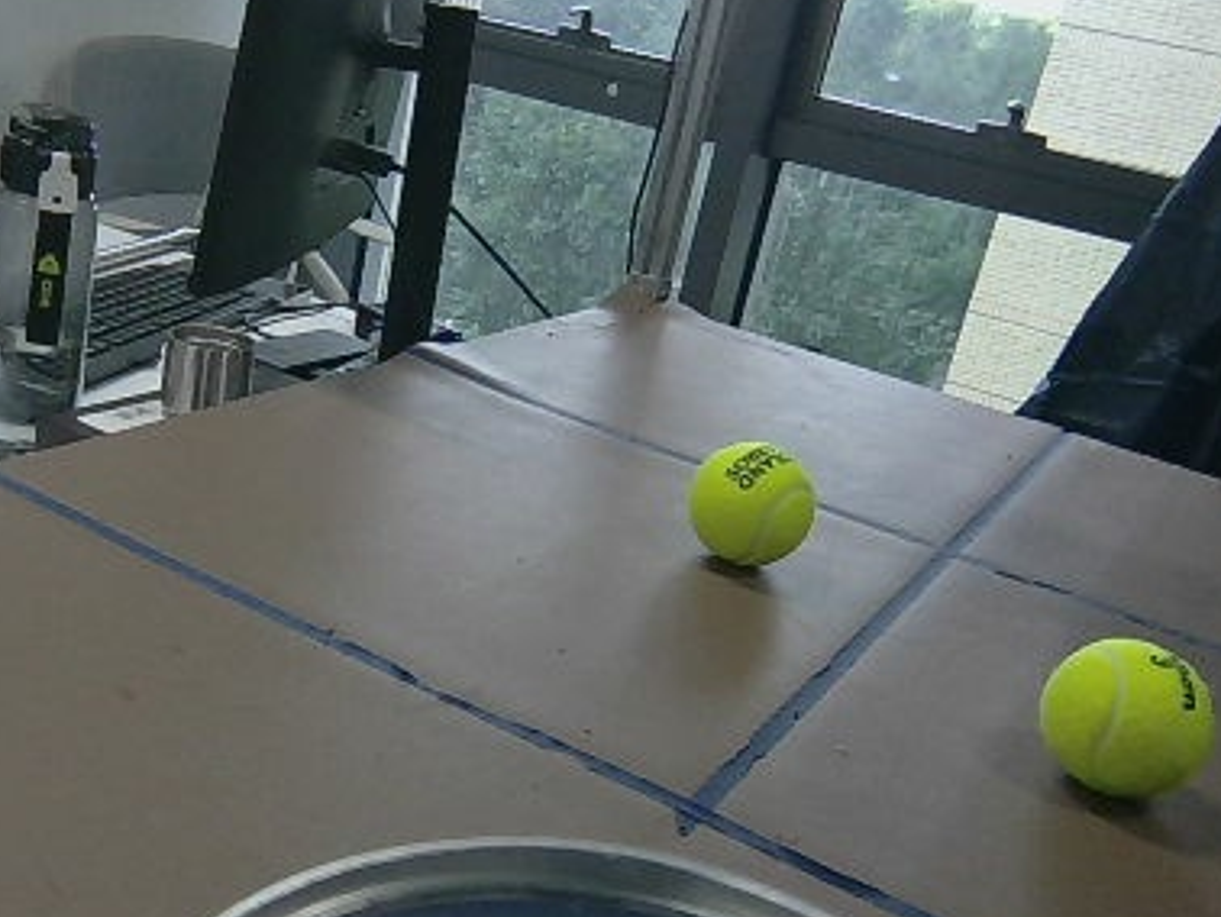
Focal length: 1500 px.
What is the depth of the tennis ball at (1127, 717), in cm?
61.7
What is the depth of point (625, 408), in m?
1.063
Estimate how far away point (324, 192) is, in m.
1.187
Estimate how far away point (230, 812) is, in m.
0.519
